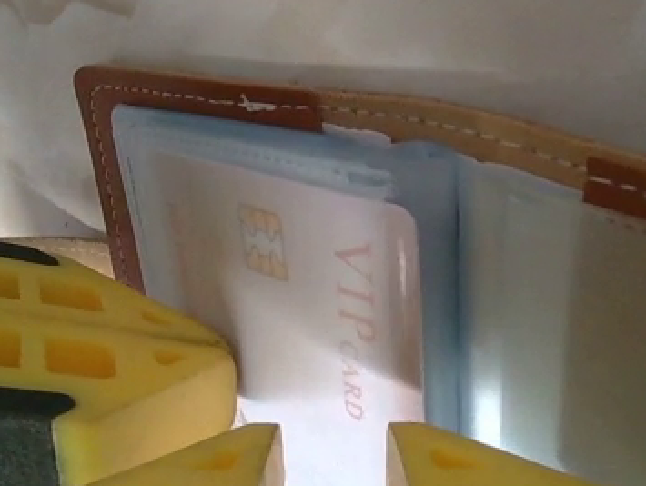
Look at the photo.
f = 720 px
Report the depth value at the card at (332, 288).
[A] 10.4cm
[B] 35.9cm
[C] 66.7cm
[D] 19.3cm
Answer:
A
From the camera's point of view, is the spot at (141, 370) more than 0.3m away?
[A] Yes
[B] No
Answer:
B
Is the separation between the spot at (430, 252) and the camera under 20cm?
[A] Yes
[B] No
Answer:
A
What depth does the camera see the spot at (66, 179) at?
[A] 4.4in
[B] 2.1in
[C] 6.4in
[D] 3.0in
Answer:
C
